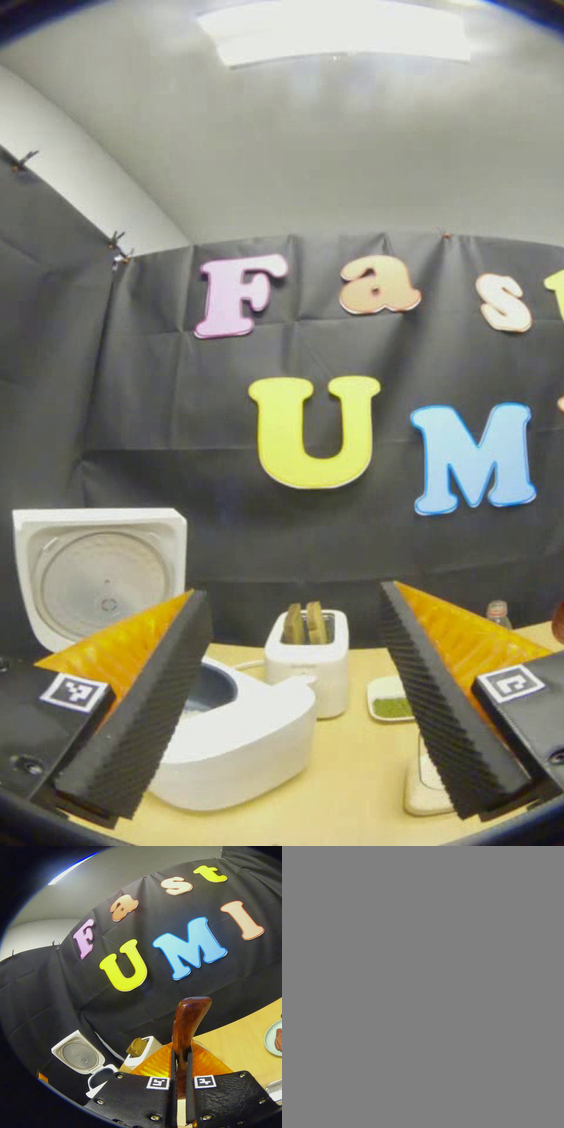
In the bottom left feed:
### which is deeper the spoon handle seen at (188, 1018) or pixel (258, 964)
pixel (258, 964)

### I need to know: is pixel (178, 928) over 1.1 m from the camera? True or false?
False

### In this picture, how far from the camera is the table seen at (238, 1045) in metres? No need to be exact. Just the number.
0.34

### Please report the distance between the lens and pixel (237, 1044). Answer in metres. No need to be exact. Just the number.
0.34

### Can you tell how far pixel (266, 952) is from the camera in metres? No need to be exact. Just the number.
0.38

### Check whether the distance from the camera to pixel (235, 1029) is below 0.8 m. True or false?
True

